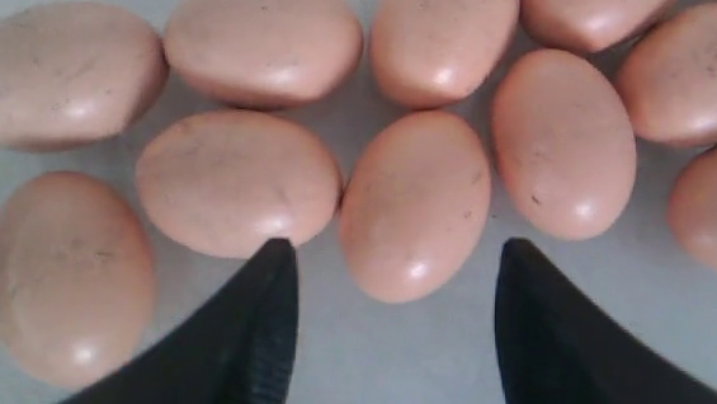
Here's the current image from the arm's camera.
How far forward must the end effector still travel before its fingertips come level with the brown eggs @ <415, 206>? 0.044 meters
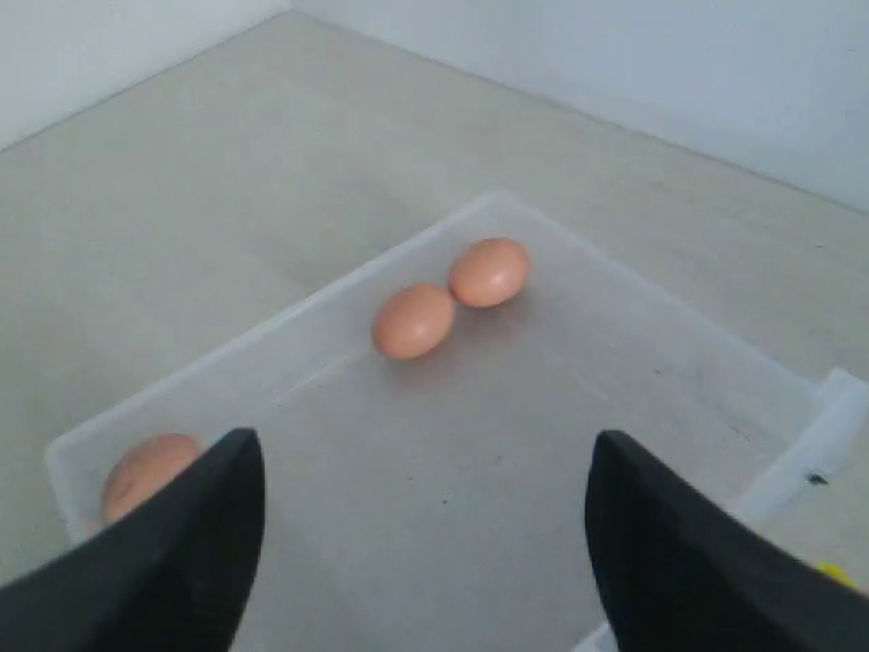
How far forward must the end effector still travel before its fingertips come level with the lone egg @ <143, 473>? 0.192 meters
